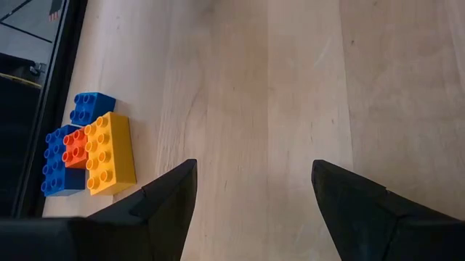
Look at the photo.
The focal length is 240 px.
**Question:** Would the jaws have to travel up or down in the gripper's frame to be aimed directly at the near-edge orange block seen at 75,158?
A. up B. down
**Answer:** B.

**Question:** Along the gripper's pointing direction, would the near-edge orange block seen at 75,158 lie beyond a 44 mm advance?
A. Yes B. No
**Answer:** A.

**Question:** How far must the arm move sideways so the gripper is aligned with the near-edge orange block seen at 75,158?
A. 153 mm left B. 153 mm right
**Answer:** A.

